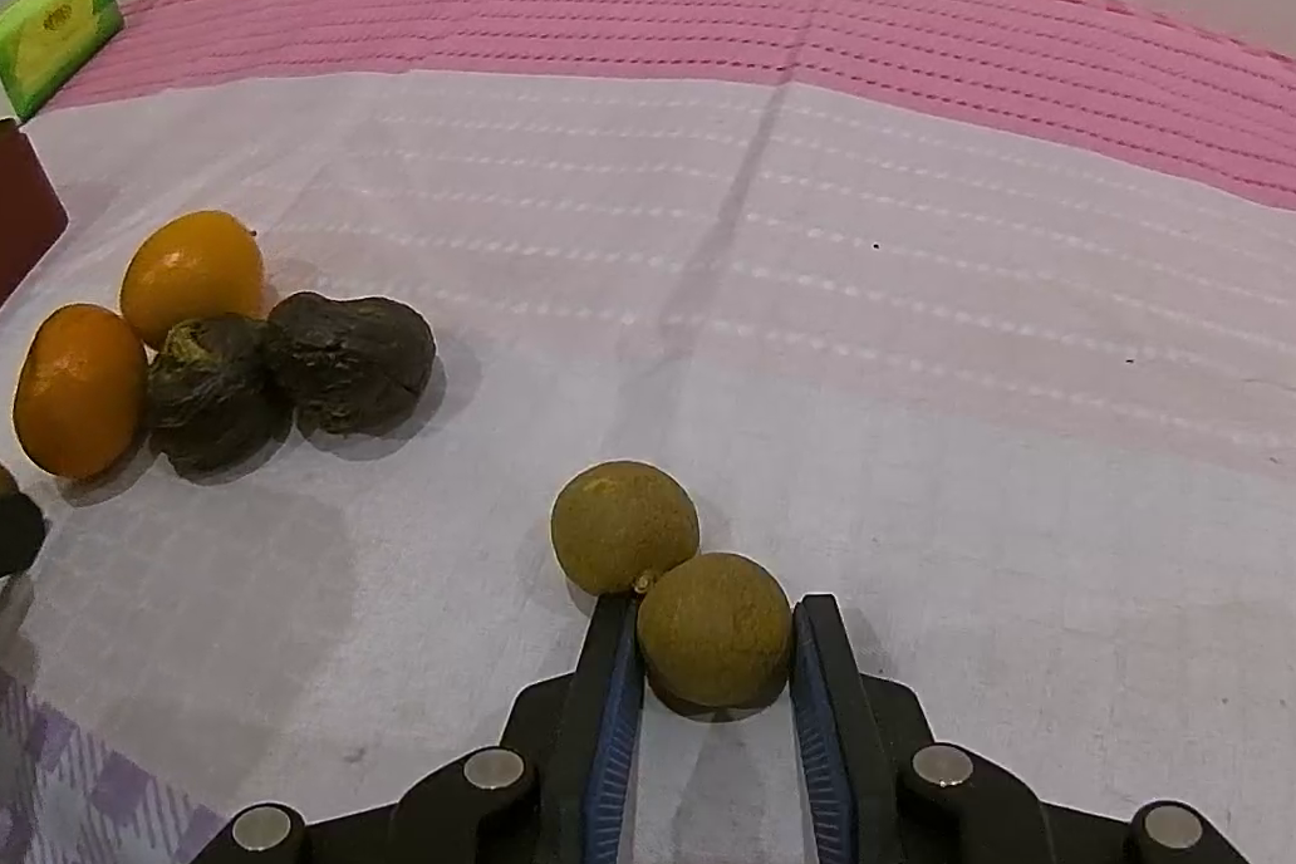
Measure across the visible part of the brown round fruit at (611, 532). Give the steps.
Physical size ≈ 2.3 cm
Opposite edges: (564, 569), (676, 483)
Size in pixels = √((676 − 564)² + (569 − 483)²) = 141 px
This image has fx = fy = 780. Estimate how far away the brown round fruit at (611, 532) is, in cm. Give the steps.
Depth = focal length × physical size ÷ size in pixels = 780 × 2.3 ÷ 141 = 12.7 cm
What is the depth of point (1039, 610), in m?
0.131
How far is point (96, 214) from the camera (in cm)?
22.1
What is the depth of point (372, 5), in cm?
31.6
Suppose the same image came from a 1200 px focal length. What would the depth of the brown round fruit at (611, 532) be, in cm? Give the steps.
Depth = focal length × physical size ÷ size in pixels = 1200 × 2.3 ÷ 141 = 19.6 cm
